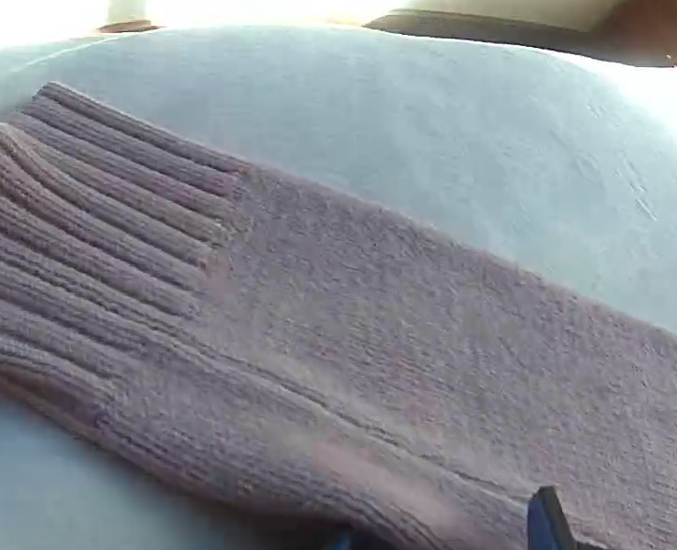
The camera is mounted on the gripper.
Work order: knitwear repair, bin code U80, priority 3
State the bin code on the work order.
U80

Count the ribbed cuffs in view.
There is one ribbed cuff.

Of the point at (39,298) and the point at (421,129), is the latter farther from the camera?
Yes

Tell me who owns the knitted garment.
Can't tell from the photo.

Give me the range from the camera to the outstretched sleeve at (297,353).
14.2 cm

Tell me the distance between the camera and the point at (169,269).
14.3 cm

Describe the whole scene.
A mauve knitted sleeve with a ribbed cuff lies across a pale blue surface. Bright light comes in along the top edge, and the dark tip of what looks like a gripper shows at the bottom.

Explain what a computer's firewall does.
It monitors network traffic and blocks connections that its rules don't allow.

